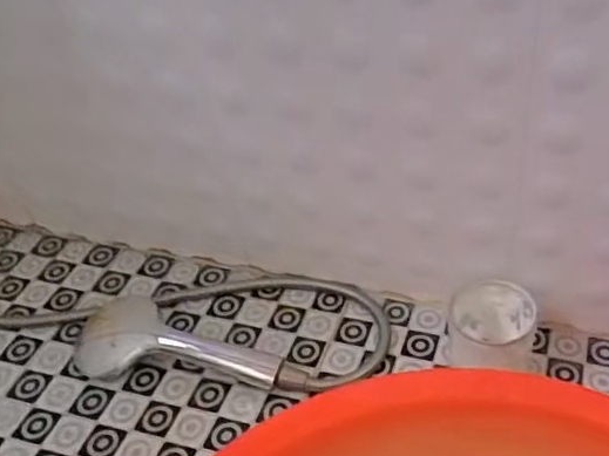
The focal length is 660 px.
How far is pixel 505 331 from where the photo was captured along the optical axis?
62.7 cm

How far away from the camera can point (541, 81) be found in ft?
1.569

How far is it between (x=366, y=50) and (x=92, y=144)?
322 mm

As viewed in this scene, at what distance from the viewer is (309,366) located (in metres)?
0.663

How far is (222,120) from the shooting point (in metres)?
0.615

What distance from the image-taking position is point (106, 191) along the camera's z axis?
74.3 centimetres

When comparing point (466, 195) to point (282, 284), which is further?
point (282, 284)

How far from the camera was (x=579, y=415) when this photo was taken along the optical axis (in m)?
0.447

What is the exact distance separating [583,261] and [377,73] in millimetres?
254

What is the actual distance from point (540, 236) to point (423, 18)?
0.229 metres

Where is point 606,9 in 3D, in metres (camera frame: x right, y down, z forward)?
(0.203, -0.146, 0.425)

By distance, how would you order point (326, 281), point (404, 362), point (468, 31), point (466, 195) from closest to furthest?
point (468, 31) → point (466, 195) → point (404, 362) → point (326, 281)

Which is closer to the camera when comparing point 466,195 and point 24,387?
point 466,195

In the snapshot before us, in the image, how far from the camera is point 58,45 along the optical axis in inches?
24.23

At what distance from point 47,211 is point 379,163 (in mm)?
414

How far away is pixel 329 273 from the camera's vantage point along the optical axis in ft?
2.338

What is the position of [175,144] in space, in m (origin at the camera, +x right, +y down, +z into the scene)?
(-0.120, -0.079, 0.663)

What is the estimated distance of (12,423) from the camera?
0.665 metres

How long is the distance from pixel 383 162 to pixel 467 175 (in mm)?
76

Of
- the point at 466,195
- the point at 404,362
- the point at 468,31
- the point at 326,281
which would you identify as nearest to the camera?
the point at 468,31

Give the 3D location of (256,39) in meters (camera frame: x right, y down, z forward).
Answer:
(-0.035, -0.150, 0.542)

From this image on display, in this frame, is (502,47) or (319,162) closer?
(502,47)

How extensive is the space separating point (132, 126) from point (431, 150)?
290mm
